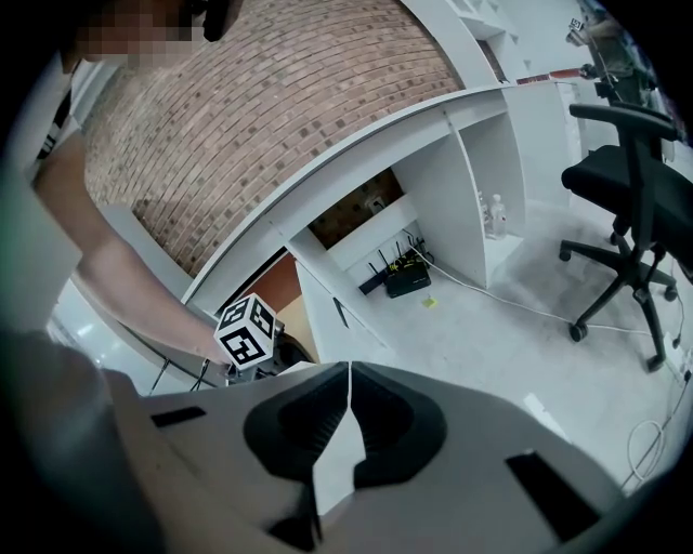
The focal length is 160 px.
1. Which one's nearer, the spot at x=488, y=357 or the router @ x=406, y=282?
The spot at x=488, y=357, I think.
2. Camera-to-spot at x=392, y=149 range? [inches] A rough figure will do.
Roughly 12 in.
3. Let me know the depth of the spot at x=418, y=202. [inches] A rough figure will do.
Looks like 28 in.
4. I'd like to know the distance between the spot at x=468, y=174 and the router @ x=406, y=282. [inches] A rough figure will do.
Close to 25 in.
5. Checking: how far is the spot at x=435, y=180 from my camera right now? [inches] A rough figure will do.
The camera is 20 in from the spot at x=435, y=180.
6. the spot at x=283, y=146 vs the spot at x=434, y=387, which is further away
The spot at x=283, y=146, I'd say.
